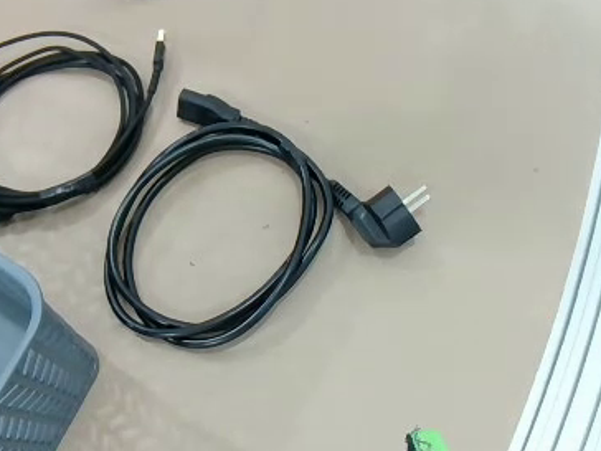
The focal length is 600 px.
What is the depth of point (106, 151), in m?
0.415
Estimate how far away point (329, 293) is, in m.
0.385
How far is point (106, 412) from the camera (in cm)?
37.2
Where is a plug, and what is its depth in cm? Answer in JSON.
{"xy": [383, 220], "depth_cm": 36.9}
